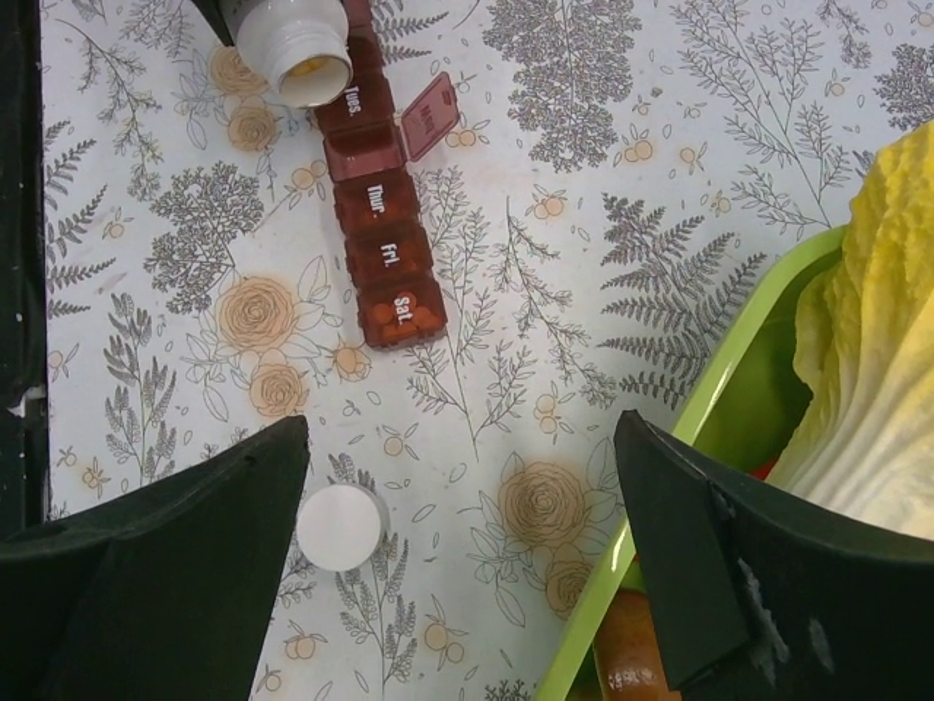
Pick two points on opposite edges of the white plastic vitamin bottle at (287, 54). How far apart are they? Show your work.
Real size ~ 4.6 cm
Endpoints: (240, 54), (346, 54)
Apparent size = 346 - 240 = 106 px
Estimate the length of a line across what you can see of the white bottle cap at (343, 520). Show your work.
Real size ~ 4.0 cm
Endpoints: (314, 565), (364, 489)
Apparent size = sqrt((364 - 314)**2 + (565 - 489)**2) = 91 px
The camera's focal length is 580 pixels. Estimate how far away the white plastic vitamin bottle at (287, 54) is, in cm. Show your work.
Distance = focal length * real size / apparent size = 580 * 4.6 / 106 = 25.2 cm
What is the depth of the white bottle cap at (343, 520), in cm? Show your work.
Distance = focal length * real size / apparent size = 580 * 4.0 / 91 = 25.5 cm
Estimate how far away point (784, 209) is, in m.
0.30
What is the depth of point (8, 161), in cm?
31.3
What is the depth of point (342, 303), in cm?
29.3
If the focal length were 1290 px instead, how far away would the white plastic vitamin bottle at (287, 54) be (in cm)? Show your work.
Distance = focal length * real size / apparent size = 1290 * 4.6 / 106 = 56.0 cm
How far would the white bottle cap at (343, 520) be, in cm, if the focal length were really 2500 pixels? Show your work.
Distance = focal length * real size / apparent size = 2500 * 4.0 / 91 = 109.9 cm
